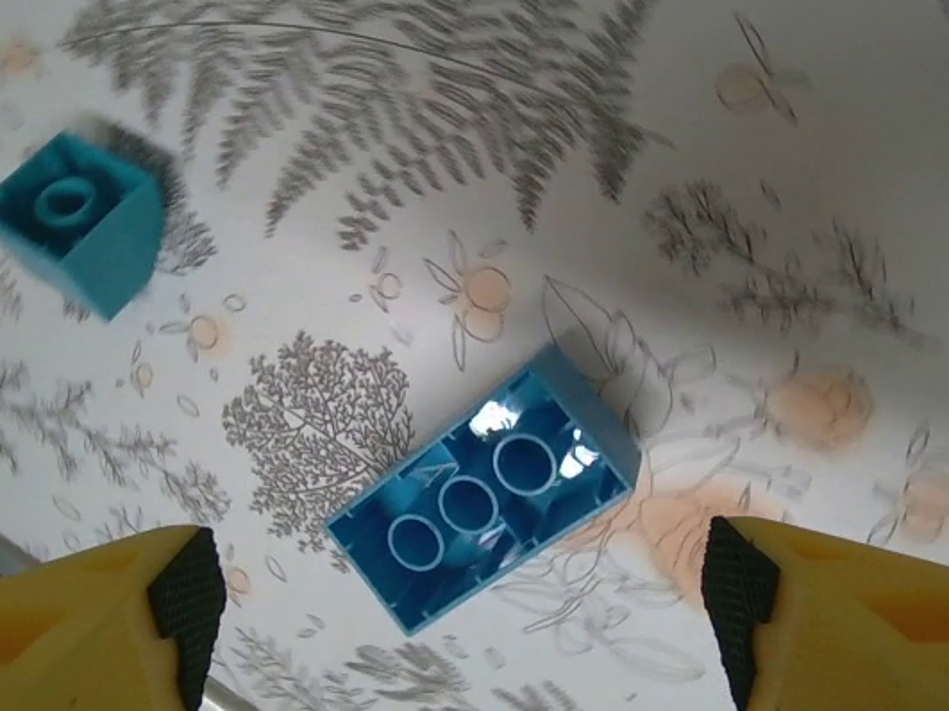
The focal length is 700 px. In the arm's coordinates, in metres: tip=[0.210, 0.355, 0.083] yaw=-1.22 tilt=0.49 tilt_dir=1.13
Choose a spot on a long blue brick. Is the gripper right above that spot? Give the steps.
Long blue brick: pixel (485, 511)
Spot straight below the gripper: (547, 439)
Gap right in the image ~ -0.013 m
Gap up in the image ~ -0.018 m
Image right, in the arm's axes = (cos(yaw), sin(yaw)) = (cos(-1.22), sin(-1.22)) = (0.344, -0.939)
Image up, in the arm's axes = (-sin(yaw), cos(yaw)) = (0.939, 0.344)
Move = gap right * image right + gap up * image up = -0.013 * (0.344, -0.939) + (-0.018) * (0.939, 0.344) = (-0.021, 0.006) m
Target = tip + move = (0.210, 0.355) + (-0.021, 0.006) = (0.189, 0.361) m
Distance to move = sqrt((-0.021)**2 + 0.006**2) = 0.022 m
Lined up (within 0.02 m)? 0.022 >= 0.02, so no
